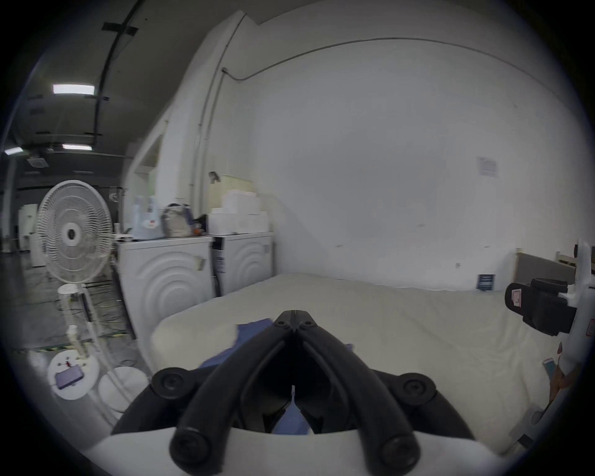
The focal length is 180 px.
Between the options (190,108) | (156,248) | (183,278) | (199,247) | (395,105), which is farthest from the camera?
(190,108)

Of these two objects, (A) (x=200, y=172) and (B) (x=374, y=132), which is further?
(A) (x=200, y=172)

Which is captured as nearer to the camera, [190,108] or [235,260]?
[235,260]

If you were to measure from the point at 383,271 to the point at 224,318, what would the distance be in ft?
3.766

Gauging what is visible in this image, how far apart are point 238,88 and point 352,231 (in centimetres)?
278.2

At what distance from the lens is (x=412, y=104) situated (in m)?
0.999

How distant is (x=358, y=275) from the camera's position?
1.350m

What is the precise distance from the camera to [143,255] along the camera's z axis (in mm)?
619

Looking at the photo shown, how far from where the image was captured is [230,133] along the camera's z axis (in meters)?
2.024

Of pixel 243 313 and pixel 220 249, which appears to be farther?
pixel 220 249

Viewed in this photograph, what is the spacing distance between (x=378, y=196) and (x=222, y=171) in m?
1.854

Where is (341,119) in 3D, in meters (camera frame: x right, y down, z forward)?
(0.394, -1.092, 1.340)

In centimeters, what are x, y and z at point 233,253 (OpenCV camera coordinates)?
(-44.9, 10.0, 116.3)

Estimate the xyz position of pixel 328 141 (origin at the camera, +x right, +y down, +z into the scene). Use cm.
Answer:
(27.4, -87.6, 142.0)

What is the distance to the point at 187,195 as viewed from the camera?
1.645 m

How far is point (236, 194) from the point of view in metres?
1.244

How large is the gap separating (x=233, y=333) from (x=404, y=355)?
0.629 metres

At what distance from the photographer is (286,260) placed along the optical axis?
1674mm

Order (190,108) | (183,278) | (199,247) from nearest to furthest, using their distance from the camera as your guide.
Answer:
(183,278) → (199,247) → (190,108)

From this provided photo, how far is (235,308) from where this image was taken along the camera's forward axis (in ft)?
2.603

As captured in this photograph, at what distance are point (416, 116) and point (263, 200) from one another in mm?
1671

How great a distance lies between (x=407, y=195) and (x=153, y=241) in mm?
1638

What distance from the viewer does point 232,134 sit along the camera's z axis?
200.4 centimetres
